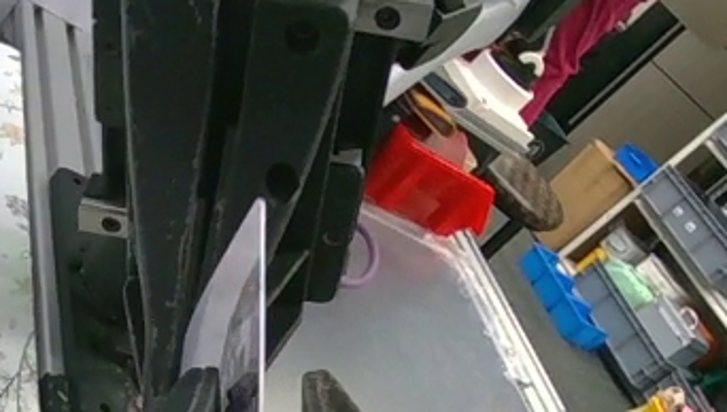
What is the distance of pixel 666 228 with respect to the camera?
171.84 inches

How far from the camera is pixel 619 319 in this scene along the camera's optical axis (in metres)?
3.980

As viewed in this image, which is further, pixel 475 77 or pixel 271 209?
pixel 475 77

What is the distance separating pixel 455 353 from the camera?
839 mm

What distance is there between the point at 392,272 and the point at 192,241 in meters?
0.660

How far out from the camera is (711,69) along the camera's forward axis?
5036mm

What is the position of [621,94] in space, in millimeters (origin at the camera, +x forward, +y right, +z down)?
(5251, 1410, -605)

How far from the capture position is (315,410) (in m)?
0.118

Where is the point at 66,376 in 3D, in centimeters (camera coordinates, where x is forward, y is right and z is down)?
(45.4, -15.3, 8.8)

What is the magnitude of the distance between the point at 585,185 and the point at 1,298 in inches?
173.59

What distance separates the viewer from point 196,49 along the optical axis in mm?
201

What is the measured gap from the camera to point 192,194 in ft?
0.674

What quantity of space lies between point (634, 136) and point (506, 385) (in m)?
4.536

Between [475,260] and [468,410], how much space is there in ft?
1.041

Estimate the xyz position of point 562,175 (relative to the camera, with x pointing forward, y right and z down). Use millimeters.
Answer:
(4760, 990, -146)

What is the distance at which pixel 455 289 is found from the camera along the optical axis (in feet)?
3.114

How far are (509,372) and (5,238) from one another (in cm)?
53.9

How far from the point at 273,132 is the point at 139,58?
0.111ft

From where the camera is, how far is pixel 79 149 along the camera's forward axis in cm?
62.6
